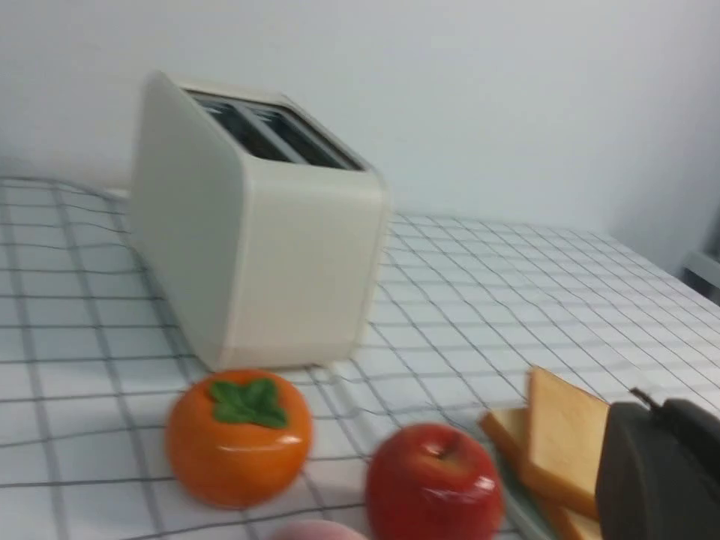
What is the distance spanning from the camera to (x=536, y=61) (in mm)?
934

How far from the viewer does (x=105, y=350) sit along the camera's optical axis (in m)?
0.46

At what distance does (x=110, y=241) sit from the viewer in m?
0.61

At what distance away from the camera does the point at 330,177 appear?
0.45 meters

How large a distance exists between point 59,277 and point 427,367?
300 millimetres

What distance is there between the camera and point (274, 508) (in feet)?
1.27

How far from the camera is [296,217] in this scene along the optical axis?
1.462 ft

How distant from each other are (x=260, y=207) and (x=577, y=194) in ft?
2.65

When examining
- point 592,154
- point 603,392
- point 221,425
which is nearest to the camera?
point 221,425

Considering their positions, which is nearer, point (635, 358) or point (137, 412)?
point (137, 412)

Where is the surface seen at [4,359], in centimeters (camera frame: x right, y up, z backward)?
(-22.1, -5.6, -43.3)

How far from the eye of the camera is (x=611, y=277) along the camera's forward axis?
0.94m

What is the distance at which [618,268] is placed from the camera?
3.243 ft

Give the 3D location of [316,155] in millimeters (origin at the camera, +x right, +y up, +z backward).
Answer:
(-33, 87, -516)

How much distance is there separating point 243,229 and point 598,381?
1.304 feet

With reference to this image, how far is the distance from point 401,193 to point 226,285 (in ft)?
1.78

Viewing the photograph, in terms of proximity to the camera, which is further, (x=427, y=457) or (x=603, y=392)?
(x=603, y=392)
